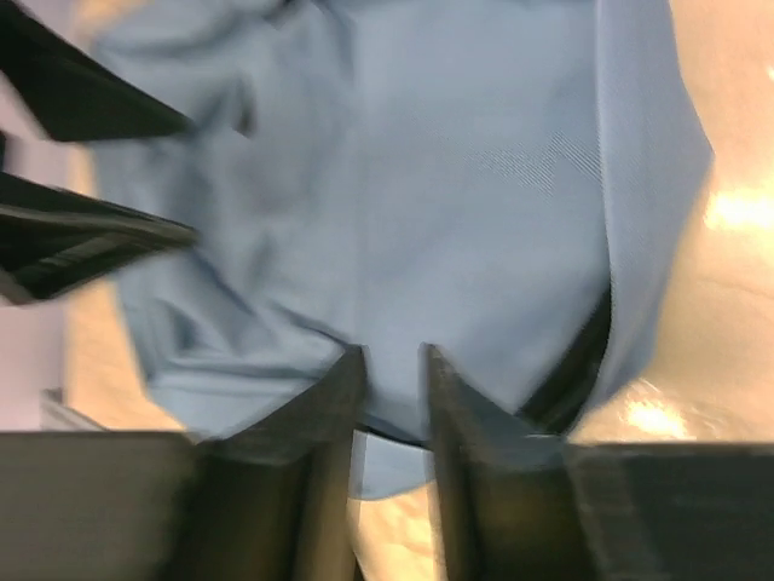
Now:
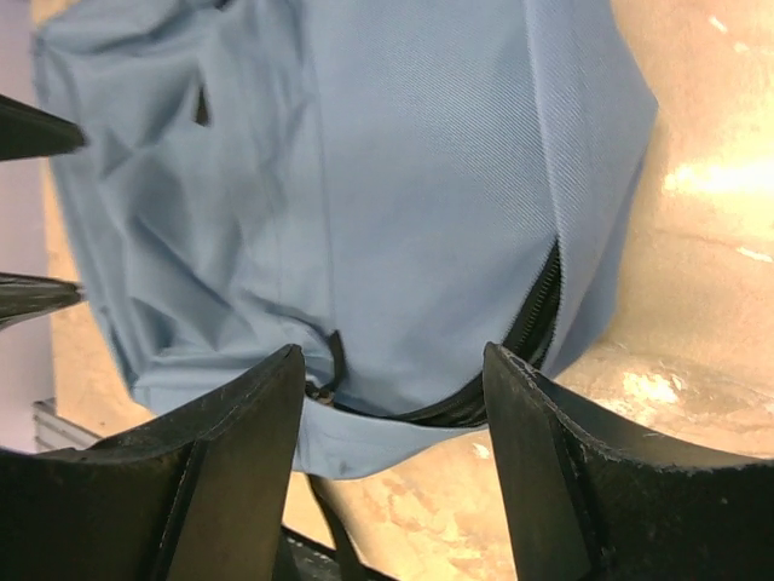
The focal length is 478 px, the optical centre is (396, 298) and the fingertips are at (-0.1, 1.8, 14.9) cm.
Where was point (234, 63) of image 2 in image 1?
[283, 79]
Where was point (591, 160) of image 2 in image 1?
[649, 205]
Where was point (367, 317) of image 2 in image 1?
[395, 337]
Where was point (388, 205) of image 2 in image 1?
[427, 229]
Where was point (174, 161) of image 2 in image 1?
[212, 166]
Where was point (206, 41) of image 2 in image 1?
[257, 56]
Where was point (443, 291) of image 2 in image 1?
[478, 319]
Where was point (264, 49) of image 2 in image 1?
[313, 67]
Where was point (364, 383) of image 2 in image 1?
[388, 404]
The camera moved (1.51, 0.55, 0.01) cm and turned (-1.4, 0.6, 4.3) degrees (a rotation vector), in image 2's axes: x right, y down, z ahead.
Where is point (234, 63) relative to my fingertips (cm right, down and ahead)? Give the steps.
Same point in image 1: (283, 79)
Lens distortion: small
With the camera's turn undone = (283, 79) rotated by (1.4, -0.6, -4.3) degrees = (260, 74)
Shift in x = 260 - 234 = 26 px
Pixels from centre = 260 - 396 = -136 px
Depth = (focal length * move right - pixels from centre * move ahead) / shift = (478 * 1.51 - (-136) * 0.01) / 26 = (721.78 - (-1.36)) / 26 = 723.14 / 26 = 27.8 cm
Right of the camera ~ -9.6 cm
Down from the camera ~ -13.8 cm
Offset = (right, down, depth) - fingertips = (-9.6, -13.8, 27.8) - (-0.1, 1.8, 14.9) = (-9.5, -15.6, 12.9) cm
Would the fingertips close on that exact spot? no
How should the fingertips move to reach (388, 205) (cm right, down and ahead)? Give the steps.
Same point in image 1: (427, 229)
Lens distortion: small
With the camera's turn undone = (427, 229) rotated by (1.4, -0.6, -4.3) degrees = (416, 215)
Shift in x = 416 - 388 = 28 px
Pixels from centre = 416 - 396 = 20 px
Depth = (focal length * move right - pixels from centre * move ahead) / shift = (478 * 1.51 - 20 * 0.01) / 28 = (721.78 - 0.2) / 28 = 721.58 / 28 = 25.8 cm
Right of the camera = (x - centre x) * depth / focal length = (388 - 396) * 25.8 / 478 = -0.4 cm
Down from the camera = (y - centre y) * depth / focal length = (205 - 298) * 25.8 / 478 = -5.0 cm
Offset = (right, down, depth) - fingertips = (-0.4, -5.0, 25.8) - (-0.1, 1.8, 14.9) = (-0.3, -6.8, 10.9) cm
Would the fingertips close on that exact spot? no
